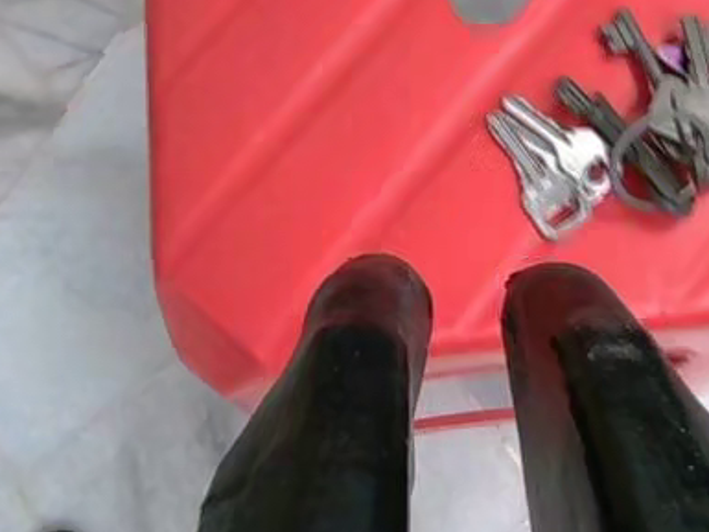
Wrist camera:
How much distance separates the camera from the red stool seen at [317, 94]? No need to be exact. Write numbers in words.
Two hundred sixty-one millimetres
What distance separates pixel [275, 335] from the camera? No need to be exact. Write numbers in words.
Two hundred forty-eight millimetres
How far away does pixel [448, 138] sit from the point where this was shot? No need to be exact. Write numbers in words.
Two hundred fifty-three millimetres
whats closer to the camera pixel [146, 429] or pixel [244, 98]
Pixel [244, 98]
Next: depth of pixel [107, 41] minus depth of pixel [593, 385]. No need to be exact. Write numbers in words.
Seven hundred five millimetres
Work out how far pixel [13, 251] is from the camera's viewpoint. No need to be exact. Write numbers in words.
Seven hundred twenty-five millimetres
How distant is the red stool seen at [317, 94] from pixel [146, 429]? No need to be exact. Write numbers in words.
Four hundred ninety-one millimetres
